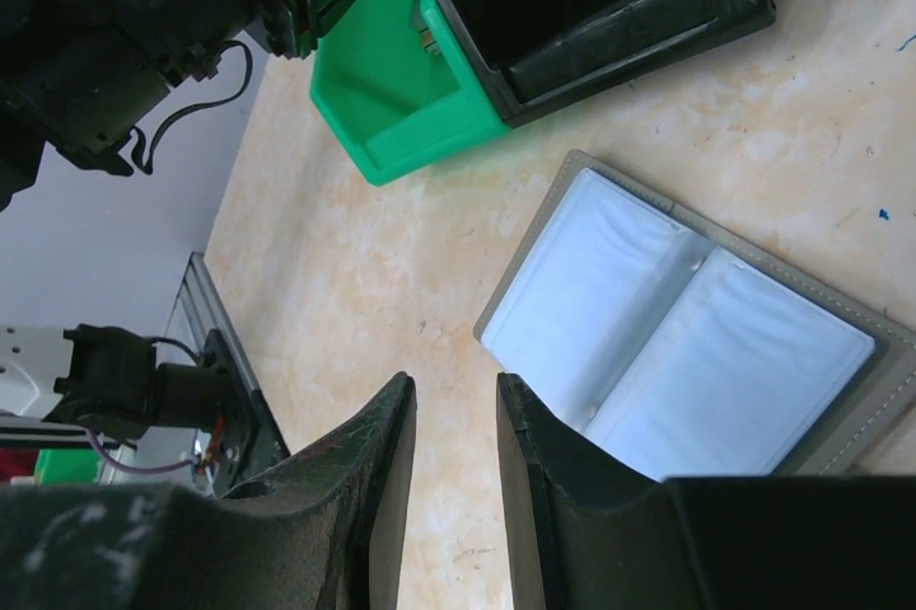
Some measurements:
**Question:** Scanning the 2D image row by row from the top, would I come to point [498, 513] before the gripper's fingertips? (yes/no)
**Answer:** No

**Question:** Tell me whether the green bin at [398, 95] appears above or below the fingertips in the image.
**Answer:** Above

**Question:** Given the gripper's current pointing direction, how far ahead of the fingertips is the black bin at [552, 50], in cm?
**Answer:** 14.8 cm

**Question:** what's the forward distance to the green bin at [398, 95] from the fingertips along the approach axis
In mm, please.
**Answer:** 269 mm

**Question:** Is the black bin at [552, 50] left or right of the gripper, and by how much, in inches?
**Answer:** Right: 1.5 in

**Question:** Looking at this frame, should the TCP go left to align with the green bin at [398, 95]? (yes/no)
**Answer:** Yes

